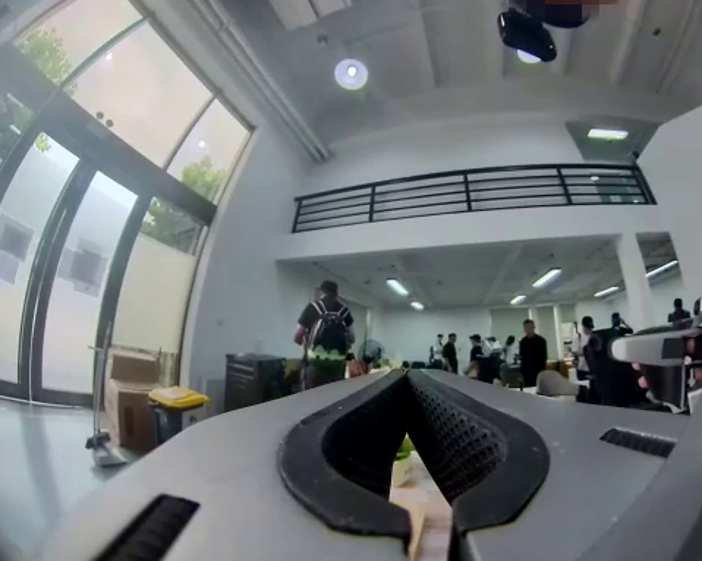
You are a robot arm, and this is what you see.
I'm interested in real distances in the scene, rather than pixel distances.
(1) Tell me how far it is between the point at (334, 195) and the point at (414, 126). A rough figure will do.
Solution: approximately 2.0 metres
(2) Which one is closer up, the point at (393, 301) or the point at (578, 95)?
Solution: the point at (578, 95)
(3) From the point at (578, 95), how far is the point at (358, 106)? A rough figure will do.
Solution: approximately 4.7 metres
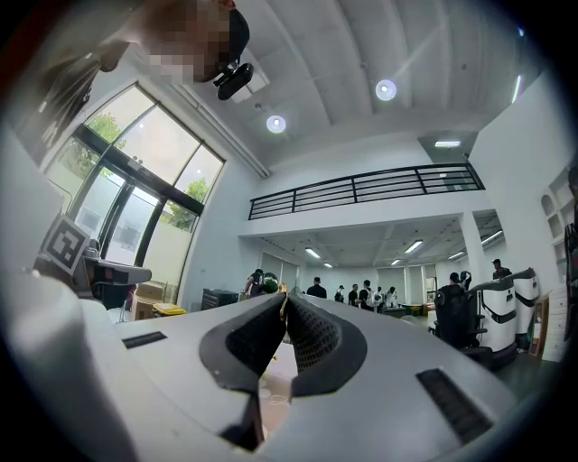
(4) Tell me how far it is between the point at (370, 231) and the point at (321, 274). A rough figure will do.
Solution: approximately 4.2 metres
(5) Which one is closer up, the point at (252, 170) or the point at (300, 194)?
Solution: the point at (300, 194)
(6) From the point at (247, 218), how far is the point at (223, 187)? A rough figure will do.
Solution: approximately 1.2 metres
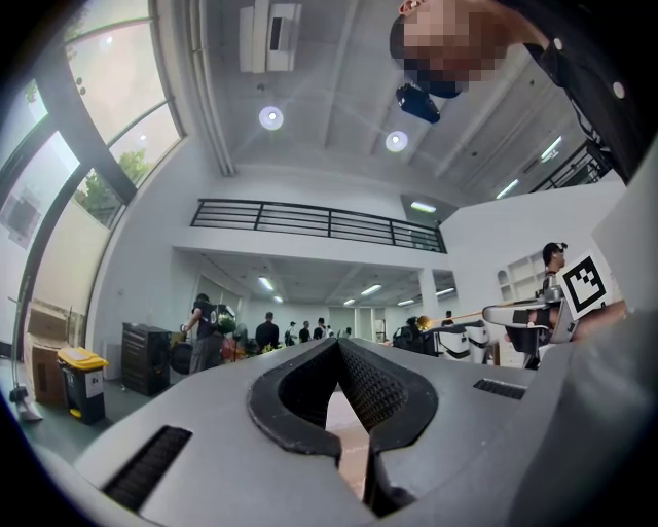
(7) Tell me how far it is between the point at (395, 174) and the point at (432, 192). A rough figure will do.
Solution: approximately 1.4 metres
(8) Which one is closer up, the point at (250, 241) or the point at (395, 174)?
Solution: the point at (250, 241)
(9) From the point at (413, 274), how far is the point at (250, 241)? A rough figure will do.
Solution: approximately 4.2 metres
